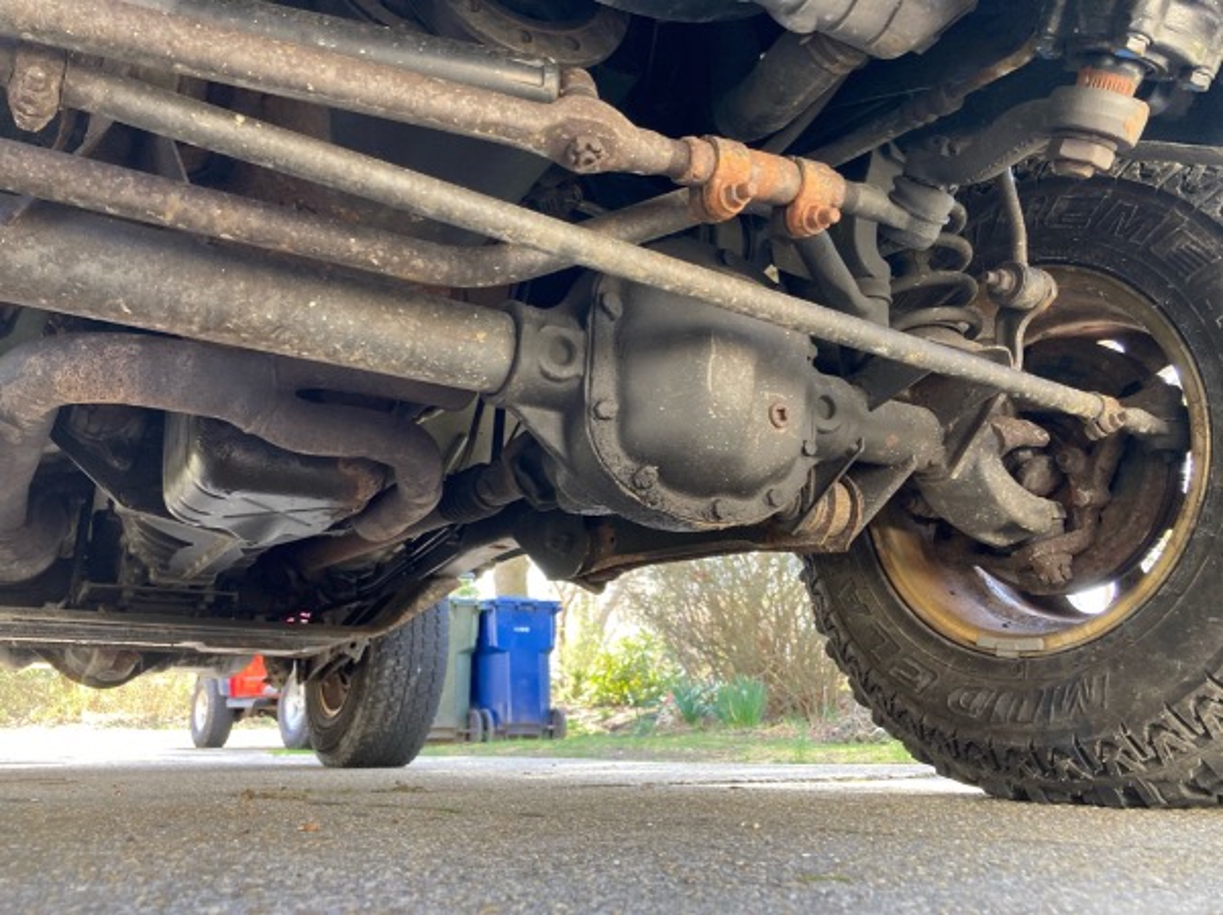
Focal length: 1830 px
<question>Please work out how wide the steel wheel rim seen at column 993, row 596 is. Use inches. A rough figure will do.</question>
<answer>About 17 in across.</answer>
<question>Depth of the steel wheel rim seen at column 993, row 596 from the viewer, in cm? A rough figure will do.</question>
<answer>Its depth is about 211 cm.</answer>
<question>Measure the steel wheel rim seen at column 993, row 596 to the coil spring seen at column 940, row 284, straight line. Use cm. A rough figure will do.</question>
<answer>Best guess: 41 cm.</answer>
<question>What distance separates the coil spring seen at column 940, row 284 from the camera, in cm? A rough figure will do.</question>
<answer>Its depth is about 190 cm.</answer>
